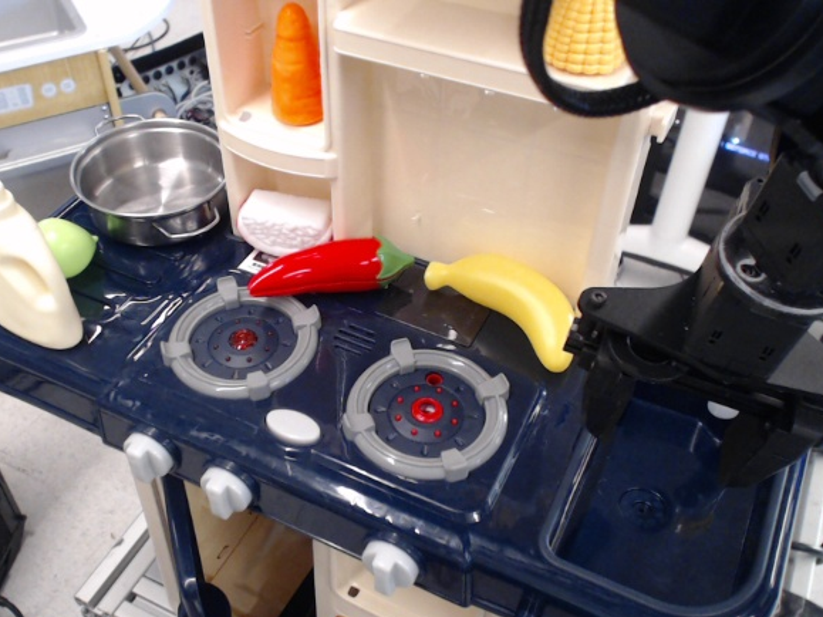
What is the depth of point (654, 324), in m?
0.296
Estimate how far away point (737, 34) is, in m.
0.147
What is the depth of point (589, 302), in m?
0.299
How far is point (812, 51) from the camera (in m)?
0.144
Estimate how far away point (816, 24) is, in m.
0.142
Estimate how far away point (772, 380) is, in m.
0.286
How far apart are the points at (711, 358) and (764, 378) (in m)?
0.018
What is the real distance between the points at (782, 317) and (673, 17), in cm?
13.6
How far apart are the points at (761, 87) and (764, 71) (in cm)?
0.3
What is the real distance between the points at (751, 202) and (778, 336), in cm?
4.3
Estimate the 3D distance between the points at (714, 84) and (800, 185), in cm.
9.1
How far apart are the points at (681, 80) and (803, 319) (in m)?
0.121
